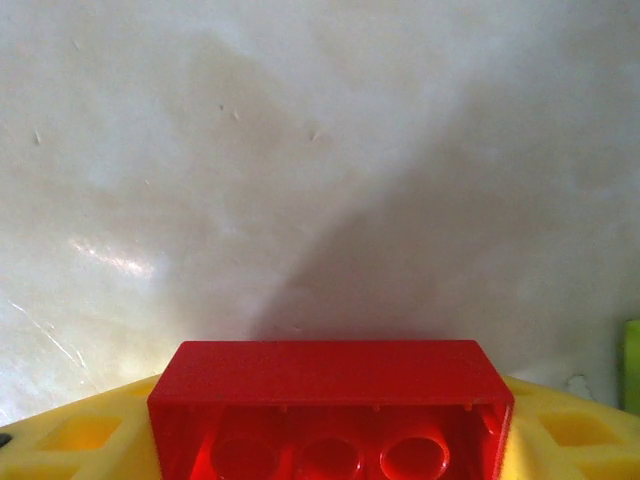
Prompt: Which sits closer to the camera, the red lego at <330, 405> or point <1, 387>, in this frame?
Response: That would be the red lego at <330, 405>.

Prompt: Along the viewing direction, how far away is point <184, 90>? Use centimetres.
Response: Maybe 7.8 centimetres.

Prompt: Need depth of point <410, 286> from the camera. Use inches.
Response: I'd estimate 3.5 inches.

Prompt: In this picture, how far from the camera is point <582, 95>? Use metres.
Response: It's 0.078 metres away.

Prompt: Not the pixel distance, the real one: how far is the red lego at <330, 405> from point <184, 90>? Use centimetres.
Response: Straight line: 6.8 centimetres.

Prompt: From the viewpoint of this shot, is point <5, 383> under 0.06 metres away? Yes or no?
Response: no

